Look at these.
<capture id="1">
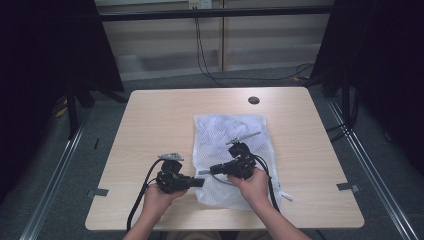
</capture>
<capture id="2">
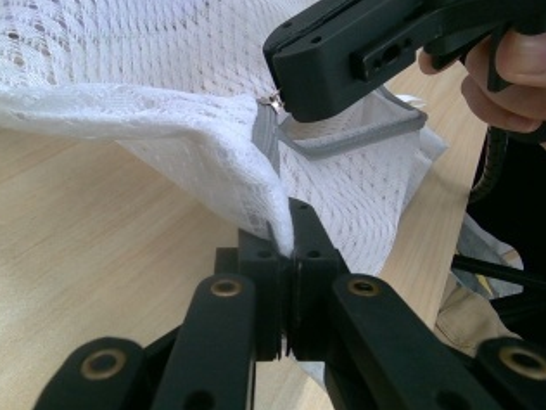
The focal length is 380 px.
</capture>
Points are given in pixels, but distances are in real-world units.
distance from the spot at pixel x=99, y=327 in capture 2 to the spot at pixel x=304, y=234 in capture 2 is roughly 8.3 cm
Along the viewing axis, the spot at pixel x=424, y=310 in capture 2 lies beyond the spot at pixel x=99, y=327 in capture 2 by 11.1 cm.
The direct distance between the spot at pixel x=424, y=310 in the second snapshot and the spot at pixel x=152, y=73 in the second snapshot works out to 20.4 cm.
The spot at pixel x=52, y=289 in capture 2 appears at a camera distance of 12.1 cm.
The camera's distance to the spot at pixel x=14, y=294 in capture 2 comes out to 11.3 cm.
